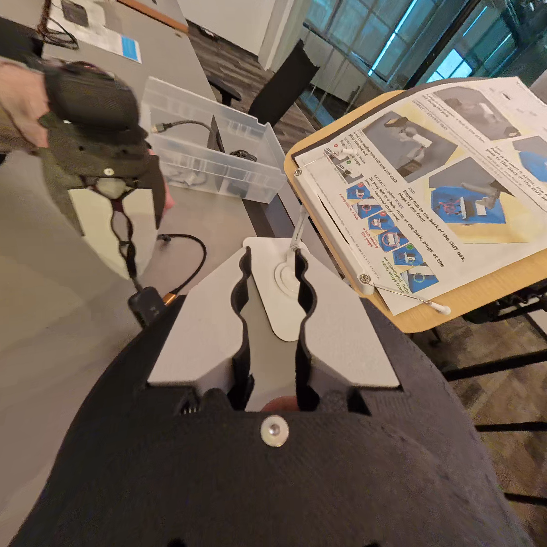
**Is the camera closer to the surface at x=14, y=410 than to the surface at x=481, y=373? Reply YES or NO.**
YES

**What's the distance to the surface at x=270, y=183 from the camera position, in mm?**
519 mm

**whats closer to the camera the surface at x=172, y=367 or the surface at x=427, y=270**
the surface at x=172, y=367

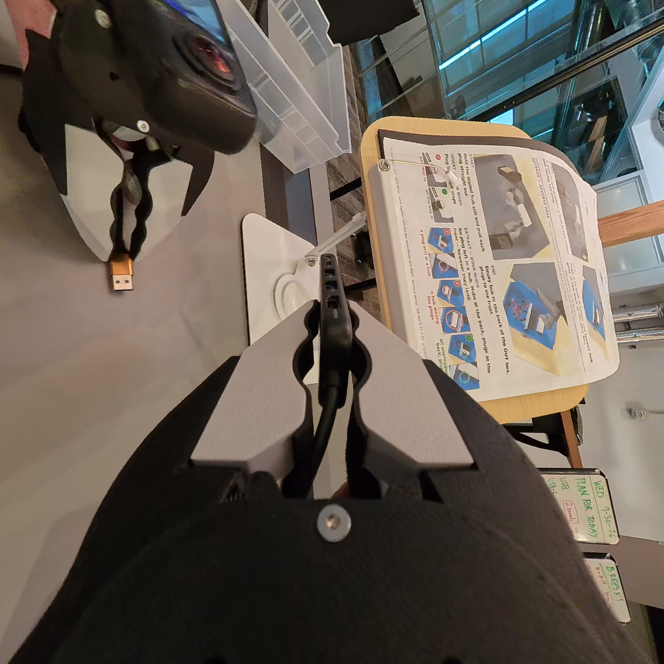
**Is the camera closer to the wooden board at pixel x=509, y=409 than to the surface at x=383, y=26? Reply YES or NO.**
YES

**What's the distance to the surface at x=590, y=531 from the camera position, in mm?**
997 mm

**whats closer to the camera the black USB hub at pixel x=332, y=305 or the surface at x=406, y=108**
the black USB hub at pixel x=332, y=305

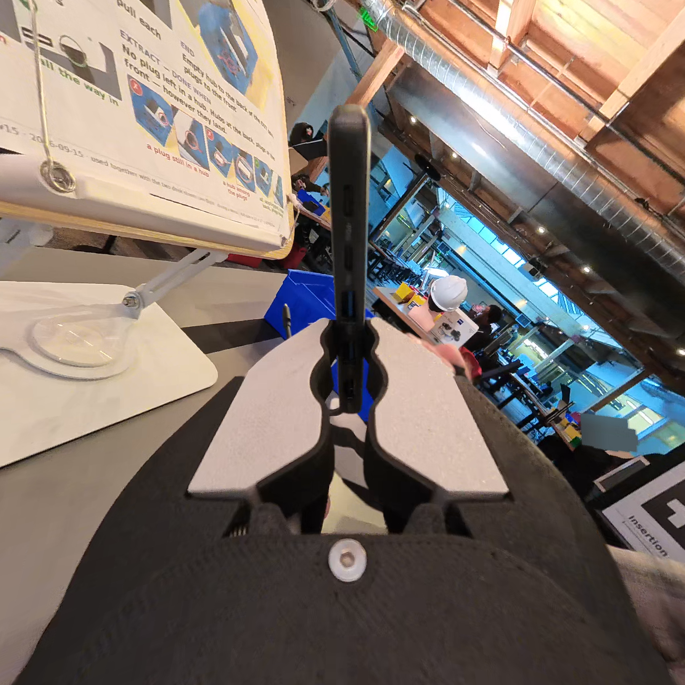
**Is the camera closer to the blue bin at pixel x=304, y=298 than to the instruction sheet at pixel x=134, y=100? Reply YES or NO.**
NO

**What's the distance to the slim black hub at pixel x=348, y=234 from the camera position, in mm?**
95 mm

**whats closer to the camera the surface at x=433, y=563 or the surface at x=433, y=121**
the surface at x=433, y=563

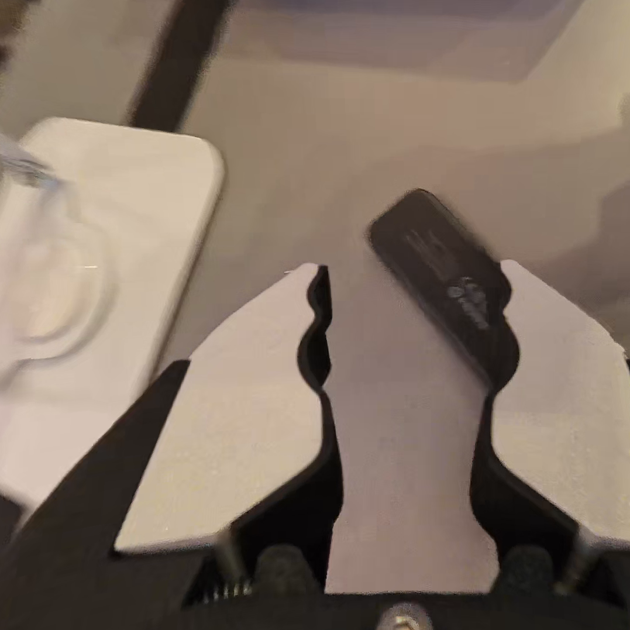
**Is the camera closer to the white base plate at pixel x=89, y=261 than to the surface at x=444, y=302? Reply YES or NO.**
NO

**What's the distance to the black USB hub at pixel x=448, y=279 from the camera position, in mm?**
211 mm

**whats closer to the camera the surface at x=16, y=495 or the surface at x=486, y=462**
the surface at x=486, y=462

